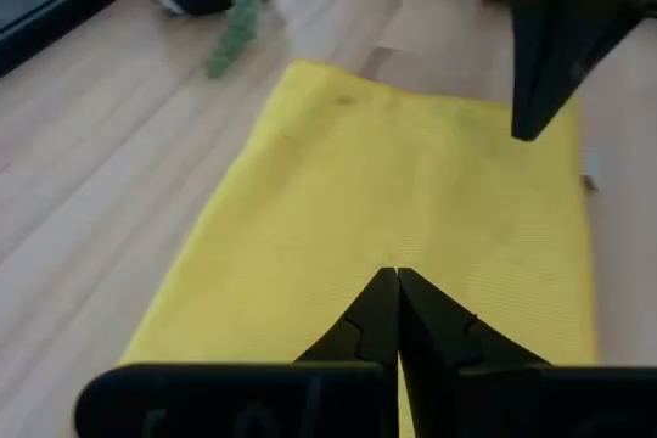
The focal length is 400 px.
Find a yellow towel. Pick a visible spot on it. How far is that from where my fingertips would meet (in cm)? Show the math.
Where the fingertips would meet: at (403, 292), depth ~ 11.0 cm
Yellow towel: at (383, 177), depth ~ 22.6 cm
Ahead = object depth - fingertip depth = 22.6 - 11.0 = 11.6 cm
Right of the fingertips ~ 0.0 cm
Down from the fingertips ~ -4.6 cm
Straight-line distance = sqrt(ahead**2 + right**2 + down**2) = sqrt(11.6**2 + 0.0**2 + (-4.6)**2) = 12.5 cm
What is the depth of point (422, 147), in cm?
23.8
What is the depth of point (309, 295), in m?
0.185
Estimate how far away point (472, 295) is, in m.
0.185
